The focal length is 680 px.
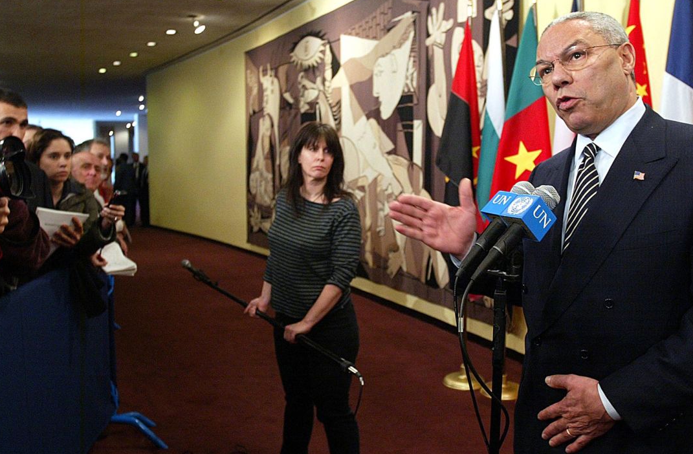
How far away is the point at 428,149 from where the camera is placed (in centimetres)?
577

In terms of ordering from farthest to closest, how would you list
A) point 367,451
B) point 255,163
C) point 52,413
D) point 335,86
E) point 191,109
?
point 191,109 > point 255,163 > point 335,86 > point 367,451 > point 52,413

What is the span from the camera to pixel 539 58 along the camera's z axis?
137 centimetres

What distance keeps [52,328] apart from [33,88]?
17196mm

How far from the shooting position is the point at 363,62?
6.79 metres

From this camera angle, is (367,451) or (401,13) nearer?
(367,451)

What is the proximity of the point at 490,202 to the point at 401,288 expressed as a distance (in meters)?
5.10

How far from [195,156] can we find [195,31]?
281 cm

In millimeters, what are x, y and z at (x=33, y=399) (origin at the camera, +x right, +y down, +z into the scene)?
(-1048, 579, 2215)

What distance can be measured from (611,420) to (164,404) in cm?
308

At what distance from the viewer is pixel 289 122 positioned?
854cm

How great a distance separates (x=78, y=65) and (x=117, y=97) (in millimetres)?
6362

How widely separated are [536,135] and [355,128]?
317cm

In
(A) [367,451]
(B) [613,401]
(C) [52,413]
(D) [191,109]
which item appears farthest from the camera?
(D) [191,109]

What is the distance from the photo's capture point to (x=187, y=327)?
18.7ft

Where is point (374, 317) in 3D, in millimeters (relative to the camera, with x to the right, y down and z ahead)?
(247, 815, 6138)

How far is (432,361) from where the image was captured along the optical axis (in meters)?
4.76

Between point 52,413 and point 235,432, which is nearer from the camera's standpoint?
point 52,413

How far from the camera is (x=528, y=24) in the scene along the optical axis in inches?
166

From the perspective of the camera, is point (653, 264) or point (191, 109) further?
point (191, 109)

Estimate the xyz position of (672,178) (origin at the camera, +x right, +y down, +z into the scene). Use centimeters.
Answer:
(57, -8, 123)

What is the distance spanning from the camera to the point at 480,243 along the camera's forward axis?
1.18 meters

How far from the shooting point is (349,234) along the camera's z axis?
2472mm
